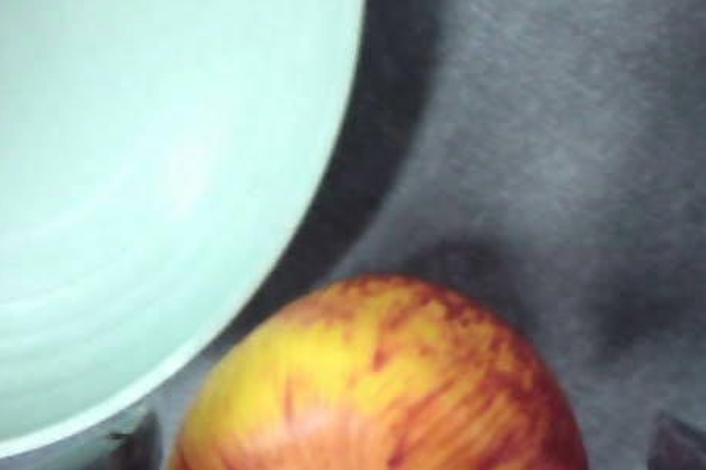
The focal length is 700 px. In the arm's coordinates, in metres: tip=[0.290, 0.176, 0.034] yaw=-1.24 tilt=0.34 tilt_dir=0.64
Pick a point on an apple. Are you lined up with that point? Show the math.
Apple: at (373, 467)
Spot straight below the gripper: (407, 430)
Error right in the image ~ -0.002 m
Error up in the image ~ 0.005 m (measured parallel to the ground, though from here the point appears below the landing spot)
Image right, in the arm's axes = (cos(yaw), sin(yaw)) = (cos(-1.24), sin(-1.24)) = (0.325, -0.946)
Image up, in the arm's axes = (-sin(yaw), cos(yaw)) = (0.946, 0.325)
Move = error right * image right + error up * image up = -0.002 * (0.325, -0.946) + 0.005 * (0.946, 0.325) = (0.004, 0.004) m
Target = tip + move = (0.290, 0.176) + (0.004, 0.004) = (0.294, 0.180) m
Distance to move = sqrt(0.004**2 + 0.004**2) = 0.006 m
Lined up (within 0.02 m)? 0.006 < 0.02, so yes
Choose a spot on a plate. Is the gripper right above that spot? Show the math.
Plate: at (83, 159)
Spot straight below the gripper: (407, 430)
Error right in the image ~ -0.079 m
Error up in the image ~ 0.054 m
Image right, in the arm's axes = (cos(yaw), sin(yaw)) = (cos(-1.24), sin(-1.24)) = (0.325, -0.946)
Image up, in the arm's axes = (-sin(yaw), cos(yaw)) = (0.946, 0.325)
Move = error right * image right + error up * image up = -0.079 * (0.325, -0.946) + 0.054 * (0.946, 0.325) = (0.025, 0.092) m
Target = tip + move = (0.290, 0.176) + (0.025, 0.092) = (0.315, 0.268) m
Distance to move = sqrt(0.025**2 + 0.092**2) = 0.095 m
Lined up (within 0.02 m)? 0.095 >= 0.02, so no
